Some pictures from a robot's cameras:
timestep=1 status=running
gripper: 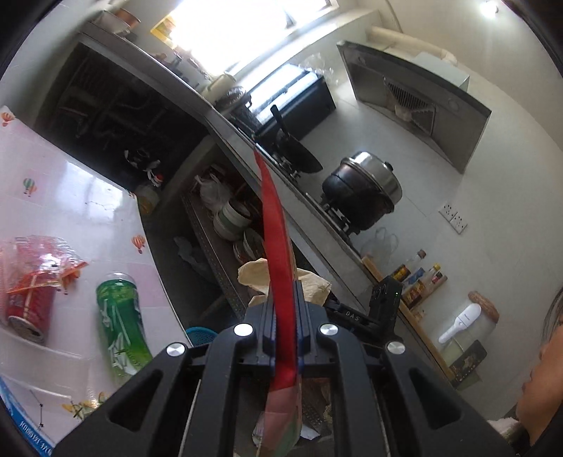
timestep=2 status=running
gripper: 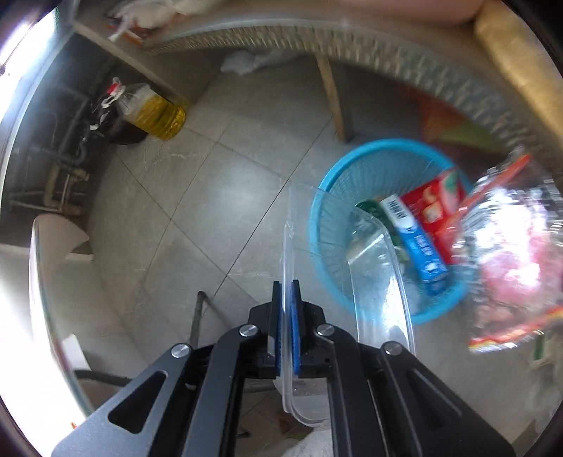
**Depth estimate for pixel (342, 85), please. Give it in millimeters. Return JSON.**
{"estimate_mm": 299}

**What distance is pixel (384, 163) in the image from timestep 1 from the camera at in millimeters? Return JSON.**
{"estimate_mm": 776}

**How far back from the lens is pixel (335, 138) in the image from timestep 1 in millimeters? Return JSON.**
{"estimate_mm": 1287}

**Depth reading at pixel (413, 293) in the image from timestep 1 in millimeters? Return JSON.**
{"estimate_mm": 755}

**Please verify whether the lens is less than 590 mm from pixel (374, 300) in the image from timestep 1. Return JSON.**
{"estimate": true}

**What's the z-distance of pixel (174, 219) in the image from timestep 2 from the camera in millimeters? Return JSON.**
{"estimate_mm": 650}

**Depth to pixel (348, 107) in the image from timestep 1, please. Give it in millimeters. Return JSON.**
{"estimate_mm": 1292}

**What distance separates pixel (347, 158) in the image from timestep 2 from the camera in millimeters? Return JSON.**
{"estimate_mm": 273}

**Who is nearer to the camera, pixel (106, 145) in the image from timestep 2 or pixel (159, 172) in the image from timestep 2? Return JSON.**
{"estimate": "pixel (159, 172) in the image from timestep 2"}

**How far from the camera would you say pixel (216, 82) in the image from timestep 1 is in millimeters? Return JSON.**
{"estimate_mm": 1247}

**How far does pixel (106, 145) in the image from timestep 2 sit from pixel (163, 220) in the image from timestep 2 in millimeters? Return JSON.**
{"estimate_mm": 945}

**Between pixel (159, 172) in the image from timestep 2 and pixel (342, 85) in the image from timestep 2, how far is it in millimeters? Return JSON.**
{"estimate_mm": 711}

